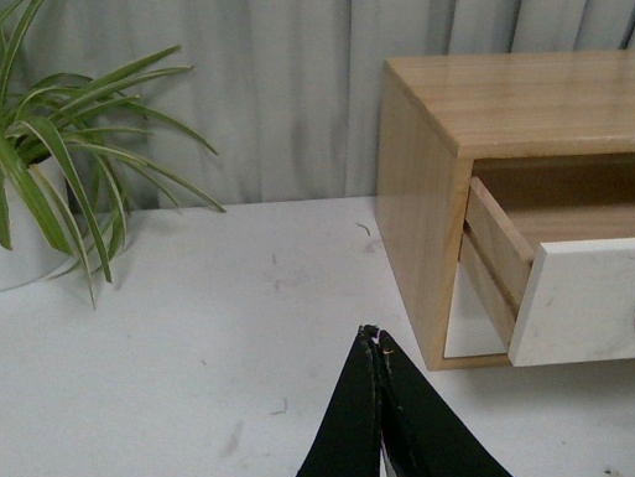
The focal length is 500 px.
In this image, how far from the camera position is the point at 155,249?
0.570 m

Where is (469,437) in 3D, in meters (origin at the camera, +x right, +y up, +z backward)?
(0.022, -0.028, -0.070)

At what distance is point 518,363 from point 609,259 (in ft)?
0.243

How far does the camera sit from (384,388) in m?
0.080

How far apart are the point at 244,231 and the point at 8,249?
0.824 ft

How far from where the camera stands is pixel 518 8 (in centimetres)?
54.4

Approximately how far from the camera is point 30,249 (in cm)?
50.1

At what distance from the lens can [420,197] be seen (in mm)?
405

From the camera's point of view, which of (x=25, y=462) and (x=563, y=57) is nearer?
(x=25, y=462)

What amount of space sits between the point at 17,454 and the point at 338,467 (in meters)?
0.385

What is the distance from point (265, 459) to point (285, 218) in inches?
13.05

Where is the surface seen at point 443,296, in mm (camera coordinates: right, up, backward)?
(95, -44, -373)

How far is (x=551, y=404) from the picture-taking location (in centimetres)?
38.5

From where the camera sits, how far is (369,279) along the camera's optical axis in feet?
1.714

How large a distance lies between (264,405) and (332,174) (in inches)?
13.13

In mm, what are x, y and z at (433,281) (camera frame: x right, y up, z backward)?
(90, -33, -383)

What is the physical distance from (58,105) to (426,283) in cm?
41.4

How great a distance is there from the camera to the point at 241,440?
1.192 feet

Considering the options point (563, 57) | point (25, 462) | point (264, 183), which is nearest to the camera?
point (25, 462)

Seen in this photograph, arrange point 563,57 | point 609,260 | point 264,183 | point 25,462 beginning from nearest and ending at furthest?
point 609,260 < point 25,462 < point 563,57 < point 264,183

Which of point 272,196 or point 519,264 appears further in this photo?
point 272,196

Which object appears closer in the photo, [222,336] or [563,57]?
[222,336]

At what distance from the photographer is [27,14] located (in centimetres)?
47.4
